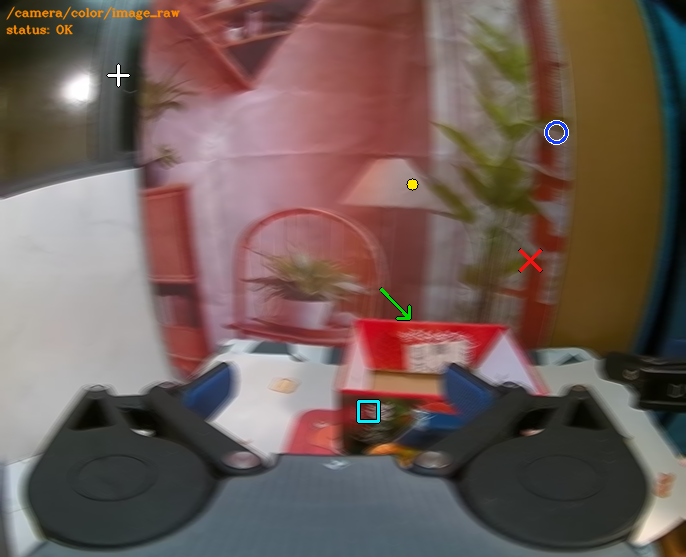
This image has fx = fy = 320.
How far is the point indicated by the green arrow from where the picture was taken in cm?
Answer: 86.3 centimeters
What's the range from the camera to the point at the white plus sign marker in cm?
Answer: 84.9 centimeters
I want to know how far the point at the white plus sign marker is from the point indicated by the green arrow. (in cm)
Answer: 143.9 centimeters
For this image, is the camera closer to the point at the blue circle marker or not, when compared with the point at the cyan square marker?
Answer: No
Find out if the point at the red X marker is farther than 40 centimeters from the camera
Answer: Yes
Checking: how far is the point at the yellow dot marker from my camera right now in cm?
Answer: 73.5 centimeters
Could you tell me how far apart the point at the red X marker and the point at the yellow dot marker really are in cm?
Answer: 37.8 centimeters
